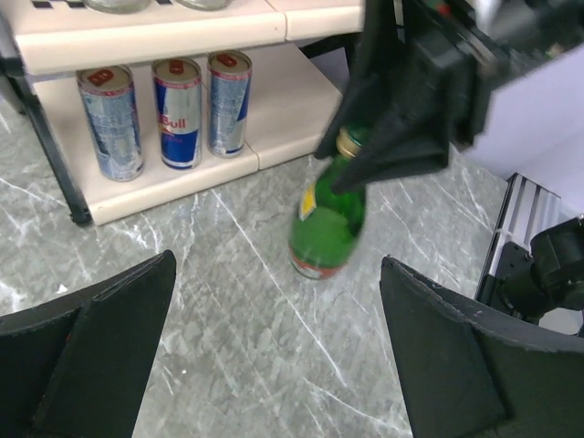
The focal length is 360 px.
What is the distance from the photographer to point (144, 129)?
0.50 meters

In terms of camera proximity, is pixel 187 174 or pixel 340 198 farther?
pixel 187 174

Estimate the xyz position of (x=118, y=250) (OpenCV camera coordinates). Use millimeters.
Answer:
(-203, 34, 419)

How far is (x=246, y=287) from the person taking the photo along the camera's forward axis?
0.43 metres

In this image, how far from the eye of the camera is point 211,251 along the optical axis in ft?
1.46

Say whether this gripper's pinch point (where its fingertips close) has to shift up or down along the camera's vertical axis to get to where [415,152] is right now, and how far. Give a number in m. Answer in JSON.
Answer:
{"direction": "up", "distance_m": 0.061}

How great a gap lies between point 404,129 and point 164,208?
0.35 metres

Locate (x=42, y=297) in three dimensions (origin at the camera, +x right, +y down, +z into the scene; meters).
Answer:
(-0.260, 0.080, 0.370)

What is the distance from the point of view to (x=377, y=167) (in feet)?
0.78

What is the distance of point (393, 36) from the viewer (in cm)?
20.3

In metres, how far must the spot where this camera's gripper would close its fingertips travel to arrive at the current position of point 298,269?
0.21

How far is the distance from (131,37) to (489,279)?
52.9cm

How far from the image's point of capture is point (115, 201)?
1.391 feet

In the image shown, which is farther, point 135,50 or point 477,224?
point 477,224

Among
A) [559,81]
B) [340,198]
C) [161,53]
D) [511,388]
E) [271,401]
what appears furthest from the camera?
[559,81]

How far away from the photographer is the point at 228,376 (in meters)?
0.37

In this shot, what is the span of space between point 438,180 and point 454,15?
49.0 centimetres

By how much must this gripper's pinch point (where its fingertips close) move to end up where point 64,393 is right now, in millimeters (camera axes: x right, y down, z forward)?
(-44, 21, -71)

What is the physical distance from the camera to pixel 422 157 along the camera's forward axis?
0.23m

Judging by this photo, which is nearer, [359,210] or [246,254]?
[359,210]

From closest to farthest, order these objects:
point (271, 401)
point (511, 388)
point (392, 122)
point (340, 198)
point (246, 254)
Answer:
point (511, 388)
point (392, 122)
point (340, 198)
point (271, 401)
point (246, 254)

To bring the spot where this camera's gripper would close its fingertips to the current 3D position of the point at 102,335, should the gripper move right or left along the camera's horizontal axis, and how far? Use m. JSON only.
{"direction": "left", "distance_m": 0.044}

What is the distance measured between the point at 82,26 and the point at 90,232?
236 millimetres

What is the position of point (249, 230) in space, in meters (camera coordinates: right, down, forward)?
(-0.055, 0.012, 0.476)

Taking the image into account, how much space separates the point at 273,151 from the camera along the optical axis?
534 millimetres

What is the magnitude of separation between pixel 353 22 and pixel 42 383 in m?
0.44

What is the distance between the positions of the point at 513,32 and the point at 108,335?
0.712 ft
